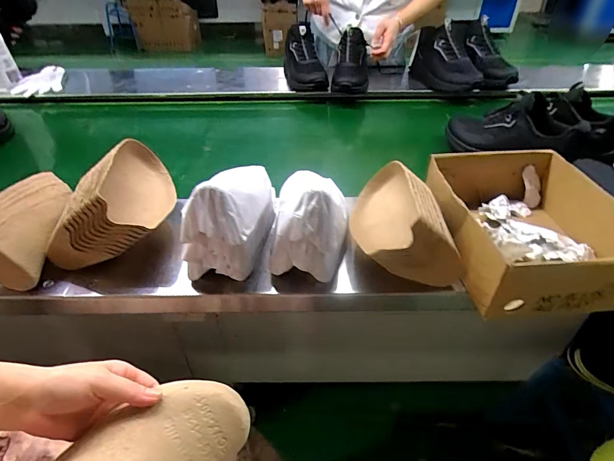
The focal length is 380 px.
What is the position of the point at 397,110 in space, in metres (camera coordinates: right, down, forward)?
(0.279, -0.369, 1.162)

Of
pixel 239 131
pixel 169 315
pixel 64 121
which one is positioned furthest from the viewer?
pixel 64 121

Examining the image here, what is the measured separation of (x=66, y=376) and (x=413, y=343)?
698mm

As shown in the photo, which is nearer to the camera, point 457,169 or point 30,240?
point 30,240

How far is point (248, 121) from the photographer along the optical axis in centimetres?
100.1

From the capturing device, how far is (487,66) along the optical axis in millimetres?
1078

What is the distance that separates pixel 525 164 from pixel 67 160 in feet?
4.671

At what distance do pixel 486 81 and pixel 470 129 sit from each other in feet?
1.038

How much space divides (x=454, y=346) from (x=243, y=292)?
551 mm

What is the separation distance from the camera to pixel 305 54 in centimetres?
116.3

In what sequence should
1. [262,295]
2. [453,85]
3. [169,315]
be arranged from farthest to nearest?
[453,85], [169,315], [262,295]

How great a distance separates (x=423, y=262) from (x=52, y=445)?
521 mm

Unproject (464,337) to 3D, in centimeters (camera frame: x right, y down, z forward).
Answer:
(34.1, 23.3, 81.6)

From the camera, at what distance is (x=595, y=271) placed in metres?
0.431

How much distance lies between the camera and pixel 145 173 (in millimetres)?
649

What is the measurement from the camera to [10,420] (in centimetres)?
33.1

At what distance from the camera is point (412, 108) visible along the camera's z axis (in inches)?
46.03

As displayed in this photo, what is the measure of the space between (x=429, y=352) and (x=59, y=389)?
2.463 ft

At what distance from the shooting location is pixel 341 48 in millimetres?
1117

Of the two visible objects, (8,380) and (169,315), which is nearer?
(8,380)

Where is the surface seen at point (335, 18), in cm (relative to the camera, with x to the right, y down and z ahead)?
(9.1, -66.8, 118.7)

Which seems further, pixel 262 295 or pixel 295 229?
pixel 262 295

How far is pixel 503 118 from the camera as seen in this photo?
0.786 metres
